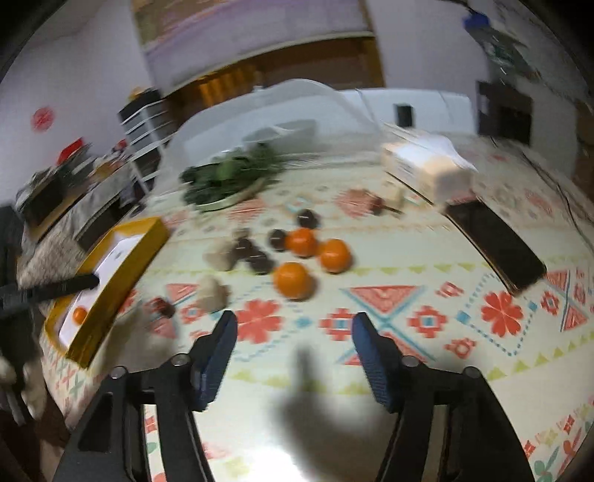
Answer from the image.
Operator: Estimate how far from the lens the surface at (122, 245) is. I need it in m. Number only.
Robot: 0.439
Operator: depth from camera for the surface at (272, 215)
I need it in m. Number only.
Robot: 0.350
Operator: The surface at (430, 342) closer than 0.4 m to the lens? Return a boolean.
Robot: True
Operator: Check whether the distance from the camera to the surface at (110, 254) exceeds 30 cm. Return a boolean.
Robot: True
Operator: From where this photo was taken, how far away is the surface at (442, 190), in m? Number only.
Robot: 0.261
